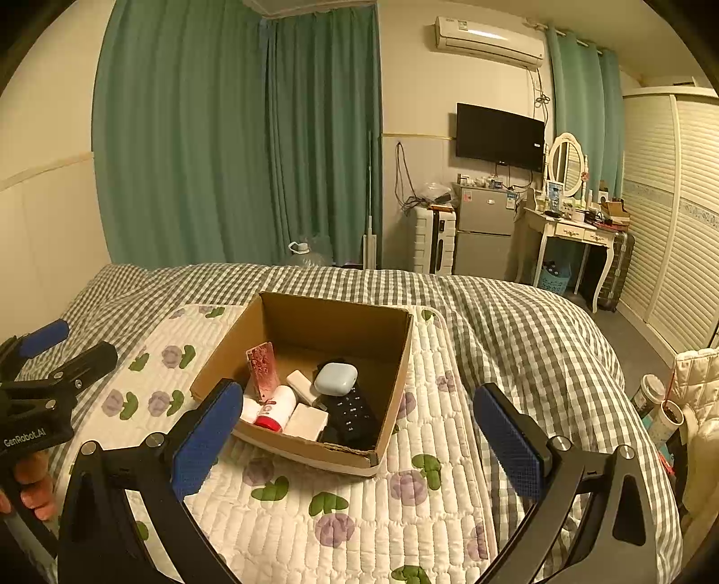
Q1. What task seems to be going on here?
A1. Handling small items with grippers

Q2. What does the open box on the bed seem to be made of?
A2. It seems to be made of brown cardboard.

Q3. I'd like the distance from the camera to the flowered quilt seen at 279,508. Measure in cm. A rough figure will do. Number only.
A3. 24

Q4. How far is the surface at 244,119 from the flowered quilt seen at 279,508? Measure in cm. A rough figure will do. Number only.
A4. 214

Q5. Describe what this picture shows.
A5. A bedroom seen from a gripper camera, with a box of small items on a bed, green curtains behind it, and a wall-mounted TV, a small fridge and a dressing table across the room.

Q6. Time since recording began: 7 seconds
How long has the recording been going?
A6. 7 seconds

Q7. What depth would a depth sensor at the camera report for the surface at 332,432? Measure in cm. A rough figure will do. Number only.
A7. 29

